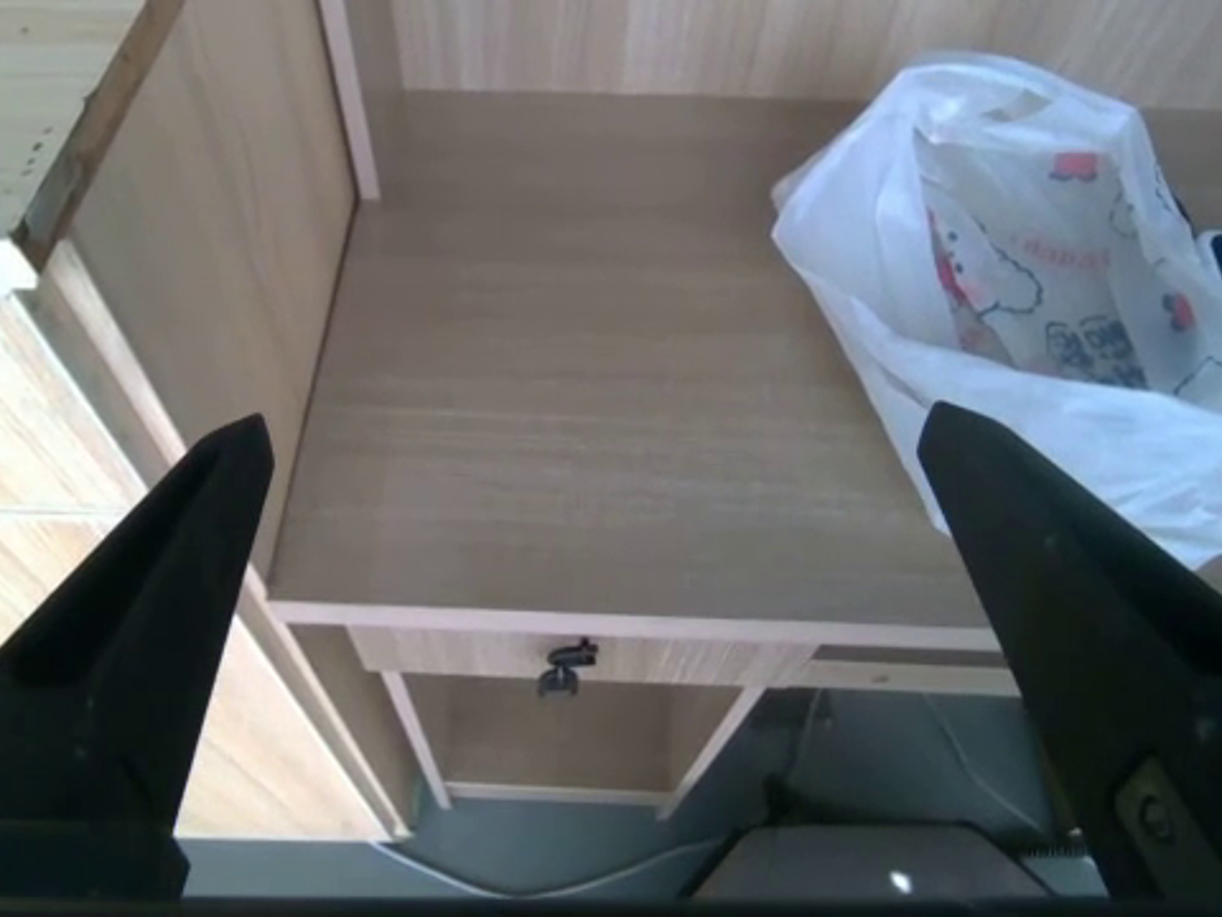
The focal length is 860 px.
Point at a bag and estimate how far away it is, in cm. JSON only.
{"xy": [1024, 253], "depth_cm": 57.3}
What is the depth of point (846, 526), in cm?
46.7
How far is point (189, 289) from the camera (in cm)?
33.3
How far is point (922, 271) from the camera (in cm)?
54.1
